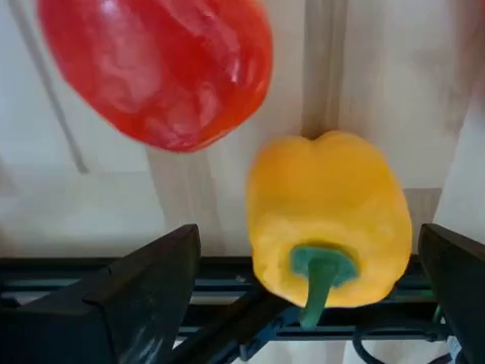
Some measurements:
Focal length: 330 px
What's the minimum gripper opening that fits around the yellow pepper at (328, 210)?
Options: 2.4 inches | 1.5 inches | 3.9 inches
2.4 inches

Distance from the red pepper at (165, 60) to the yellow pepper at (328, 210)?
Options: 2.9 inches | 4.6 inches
2.9 inches

